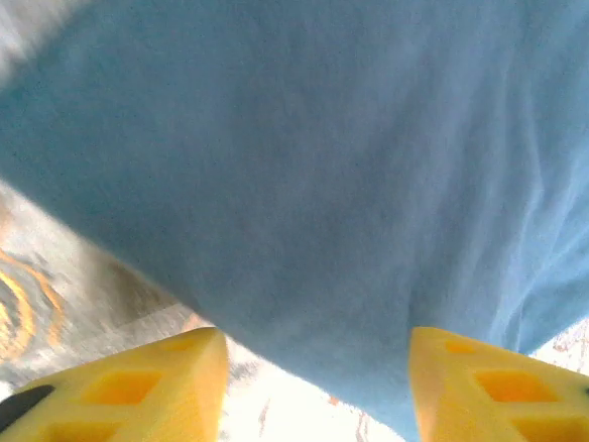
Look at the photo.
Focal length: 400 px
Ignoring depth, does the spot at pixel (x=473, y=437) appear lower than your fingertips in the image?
yes
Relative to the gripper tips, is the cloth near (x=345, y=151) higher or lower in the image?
higher
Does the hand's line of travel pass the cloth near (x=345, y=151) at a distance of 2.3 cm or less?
no
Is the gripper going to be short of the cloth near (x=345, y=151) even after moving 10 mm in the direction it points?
yes
